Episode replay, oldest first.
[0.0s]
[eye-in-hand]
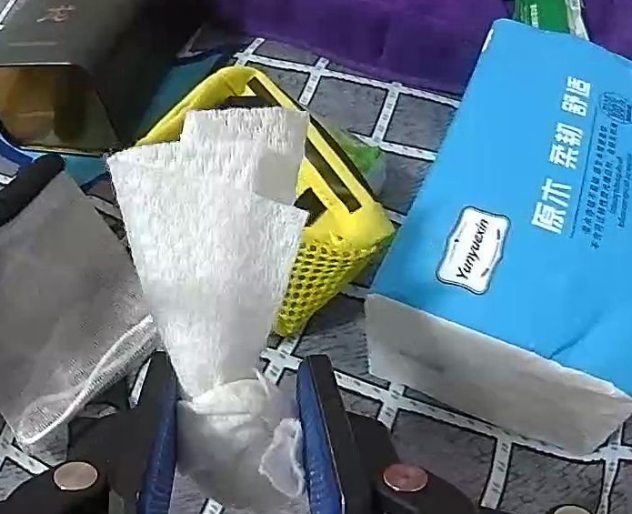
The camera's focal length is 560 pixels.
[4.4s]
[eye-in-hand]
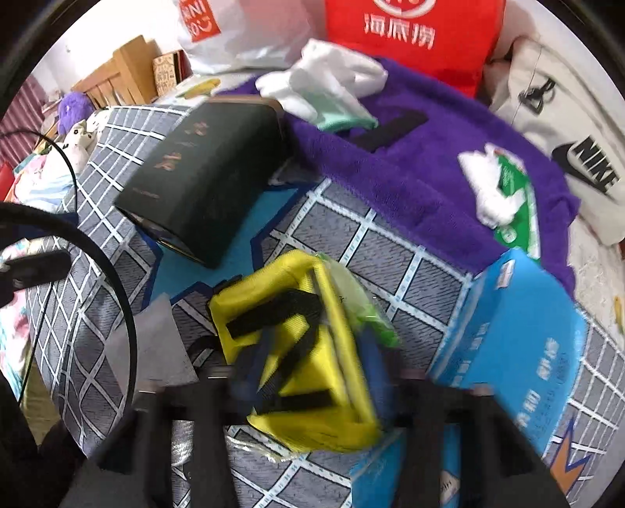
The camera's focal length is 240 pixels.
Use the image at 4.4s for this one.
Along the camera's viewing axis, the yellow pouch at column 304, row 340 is one hundred four millimetres out.
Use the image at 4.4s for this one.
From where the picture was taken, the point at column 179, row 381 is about one hundred twenty-six millimetres away.
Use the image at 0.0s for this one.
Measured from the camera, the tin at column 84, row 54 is two hundred twenty-one millimetres away.
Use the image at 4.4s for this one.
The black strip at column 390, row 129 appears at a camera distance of two hundred two millimetres.
